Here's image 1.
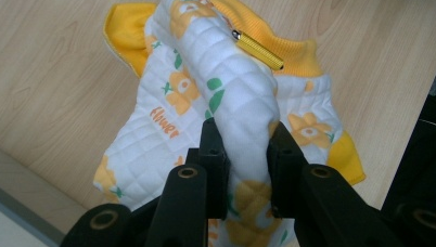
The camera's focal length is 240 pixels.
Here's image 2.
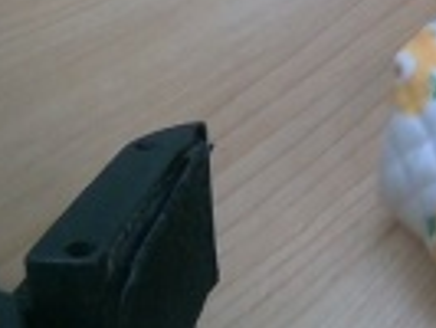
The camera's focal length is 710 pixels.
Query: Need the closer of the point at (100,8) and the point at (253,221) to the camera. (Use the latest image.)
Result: point at (253,221)
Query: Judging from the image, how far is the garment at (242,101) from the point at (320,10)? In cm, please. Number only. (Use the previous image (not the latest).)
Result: 25.8
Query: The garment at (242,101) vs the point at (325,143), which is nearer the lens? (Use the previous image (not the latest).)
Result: garment at (242,101)
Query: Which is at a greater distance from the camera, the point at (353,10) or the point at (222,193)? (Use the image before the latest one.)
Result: point at (353,10)
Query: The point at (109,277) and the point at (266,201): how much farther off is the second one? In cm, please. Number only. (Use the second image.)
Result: 15.6
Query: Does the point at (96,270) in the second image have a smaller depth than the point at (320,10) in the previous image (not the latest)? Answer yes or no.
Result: yes
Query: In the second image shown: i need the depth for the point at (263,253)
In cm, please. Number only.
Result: 21.8
